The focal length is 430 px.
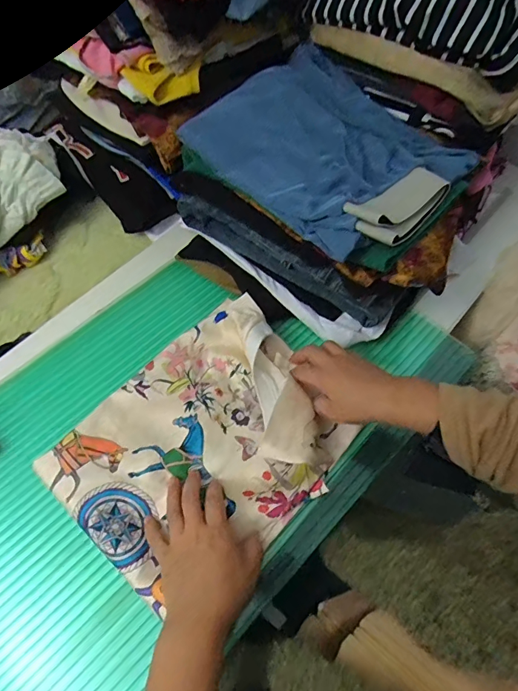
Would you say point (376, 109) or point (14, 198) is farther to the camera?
point (14, 198)

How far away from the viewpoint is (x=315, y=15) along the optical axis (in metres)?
0.523

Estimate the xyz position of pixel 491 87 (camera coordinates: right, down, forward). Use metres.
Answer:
(0.250, -0.278, 0.463)

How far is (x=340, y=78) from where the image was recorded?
1.786 feet

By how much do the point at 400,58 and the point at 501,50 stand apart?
0.342 ft

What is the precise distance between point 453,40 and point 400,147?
0.112 meters

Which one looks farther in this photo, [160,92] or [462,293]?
[462,293]

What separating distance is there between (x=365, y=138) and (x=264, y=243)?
0.602 feet

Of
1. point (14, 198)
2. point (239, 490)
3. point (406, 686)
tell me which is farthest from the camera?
point (14, 198)

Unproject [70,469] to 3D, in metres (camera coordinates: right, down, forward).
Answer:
(-0.207, 0.136, 0.471)

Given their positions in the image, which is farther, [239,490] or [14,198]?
[14,198]

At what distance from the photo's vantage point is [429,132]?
0.541 metres

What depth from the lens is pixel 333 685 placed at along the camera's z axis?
0.245 m

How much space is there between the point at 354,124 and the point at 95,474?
0.523 meters

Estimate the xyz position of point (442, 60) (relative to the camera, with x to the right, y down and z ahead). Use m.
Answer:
(0.202, -0.312, 0.471)

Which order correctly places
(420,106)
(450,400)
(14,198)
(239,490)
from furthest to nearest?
(14,198) → (420,106) → (239,490) → (450,400)

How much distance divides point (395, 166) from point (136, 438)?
435mm

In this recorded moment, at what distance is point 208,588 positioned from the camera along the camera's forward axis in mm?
364

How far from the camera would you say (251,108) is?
537mm

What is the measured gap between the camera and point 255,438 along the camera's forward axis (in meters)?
0.501

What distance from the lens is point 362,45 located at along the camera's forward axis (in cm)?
50.6

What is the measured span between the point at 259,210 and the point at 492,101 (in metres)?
0.279

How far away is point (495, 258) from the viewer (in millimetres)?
643
